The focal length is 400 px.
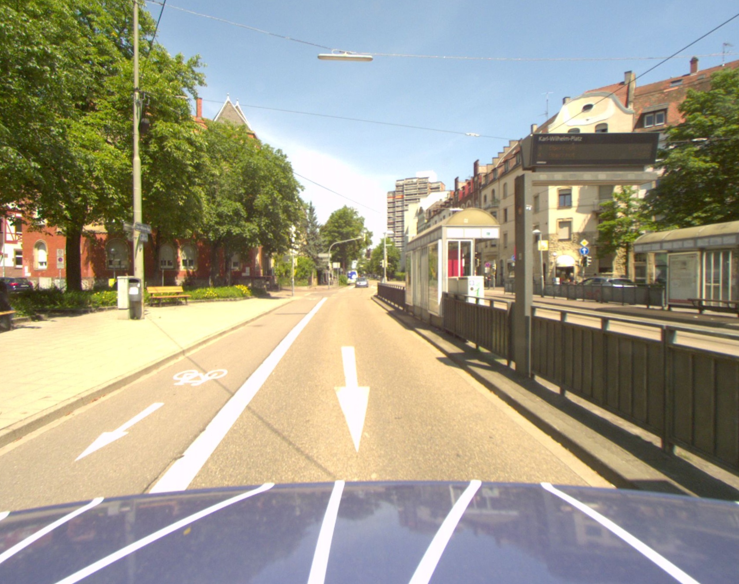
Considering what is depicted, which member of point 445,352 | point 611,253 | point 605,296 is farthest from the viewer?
point 611,253

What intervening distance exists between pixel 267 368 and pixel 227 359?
120 cm

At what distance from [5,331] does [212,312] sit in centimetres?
785

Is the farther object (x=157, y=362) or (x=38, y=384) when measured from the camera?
(x=157, y=362)

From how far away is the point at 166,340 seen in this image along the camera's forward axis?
372 inches

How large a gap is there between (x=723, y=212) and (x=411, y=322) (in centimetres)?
2001

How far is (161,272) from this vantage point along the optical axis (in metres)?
36.8

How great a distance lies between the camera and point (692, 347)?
9480mm

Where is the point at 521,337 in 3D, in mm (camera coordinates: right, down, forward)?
(1943, 581, 5422)

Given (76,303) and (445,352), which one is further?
(76,303)

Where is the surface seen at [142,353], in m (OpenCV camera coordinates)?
(-4.62, 1.24, 7.87)

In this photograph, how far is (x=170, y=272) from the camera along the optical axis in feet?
123

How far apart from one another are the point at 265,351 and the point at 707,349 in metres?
9.45

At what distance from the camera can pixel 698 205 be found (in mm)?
25502

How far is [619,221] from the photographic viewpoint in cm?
3678

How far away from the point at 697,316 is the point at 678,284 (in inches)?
47.1

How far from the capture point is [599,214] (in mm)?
42545

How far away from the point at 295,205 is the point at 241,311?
10343 mm

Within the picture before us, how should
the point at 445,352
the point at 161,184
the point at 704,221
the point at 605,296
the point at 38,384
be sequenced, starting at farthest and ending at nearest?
1. the point at 704,221
2. the point at 605,296
3. the point at 161,184
4. the point at 445,352
5. the point at 38,384

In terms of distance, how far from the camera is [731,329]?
1133 centimetres

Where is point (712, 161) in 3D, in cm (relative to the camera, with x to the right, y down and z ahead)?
(1937, -745, 2426)

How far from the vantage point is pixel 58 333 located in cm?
955

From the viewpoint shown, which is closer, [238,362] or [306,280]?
[238,362]
